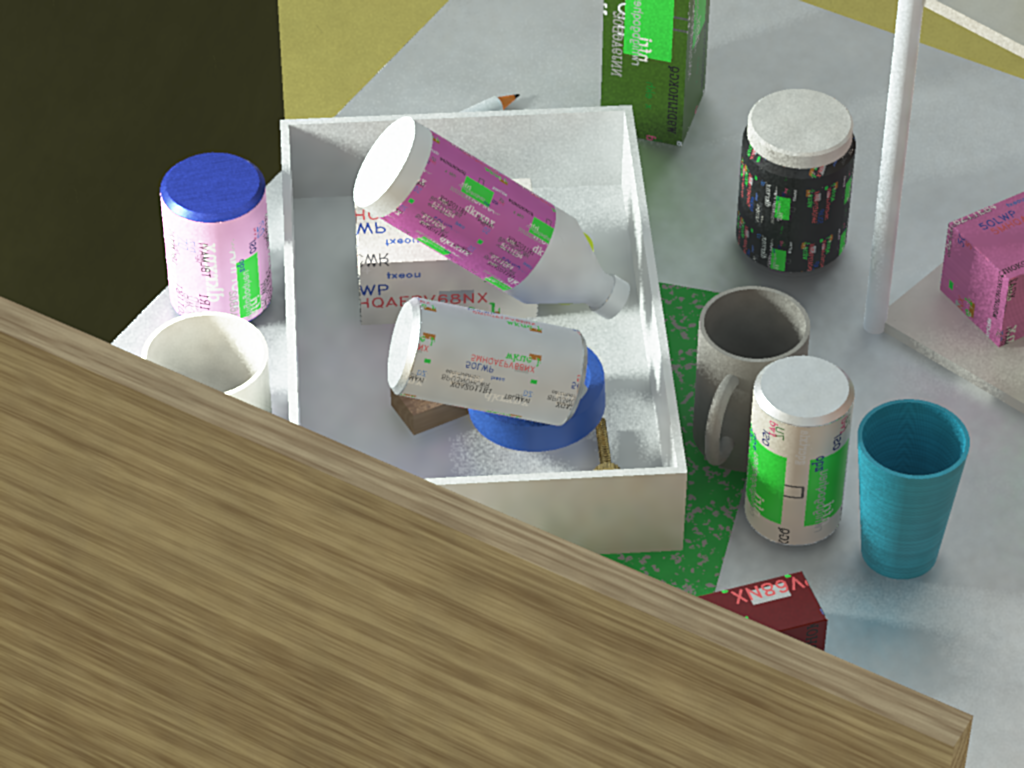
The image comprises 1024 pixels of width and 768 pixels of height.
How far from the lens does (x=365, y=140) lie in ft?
7.866

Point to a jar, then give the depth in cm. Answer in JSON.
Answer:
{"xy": [795, 180], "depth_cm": 231.2}

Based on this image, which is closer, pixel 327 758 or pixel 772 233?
pixel 327 758

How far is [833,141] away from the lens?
2309 mm

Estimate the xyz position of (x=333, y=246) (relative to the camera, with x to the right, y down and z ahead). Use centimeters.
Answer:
(-13.2, -10.2, 239.4)

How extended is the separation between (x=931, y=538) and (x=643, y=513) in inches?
7.51

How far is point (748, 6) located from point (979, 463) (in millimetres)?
531

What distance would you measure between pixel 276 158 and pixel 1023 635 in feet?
3.810

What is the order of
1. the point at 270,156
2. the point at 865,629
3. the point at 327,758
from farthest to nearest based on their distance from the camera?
the point at 270,156 > the point at 865,629 > the point at 327,758

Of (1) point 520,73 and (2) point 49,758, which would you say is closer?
(2) point 49,758

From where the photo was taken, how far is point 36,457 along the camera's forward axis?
1.613 metres

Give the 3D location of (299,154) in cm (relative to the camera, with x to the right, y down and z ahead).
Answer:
(-15.8, -17.0, 240.3)

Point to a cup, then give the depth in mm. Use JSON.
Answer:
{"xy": [907, 483], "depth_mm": 2085}

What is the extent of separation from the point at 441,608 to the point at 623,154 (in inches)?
37.65

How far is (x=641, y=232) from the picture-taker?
230.6 centimetres

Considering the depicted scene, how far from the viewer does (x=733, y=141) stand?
248.8 cm

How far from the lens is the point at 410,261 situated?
2285mm

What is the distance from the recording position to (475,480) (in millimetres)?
2123

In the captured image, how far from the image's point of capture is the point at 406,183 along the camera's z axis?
2.173m
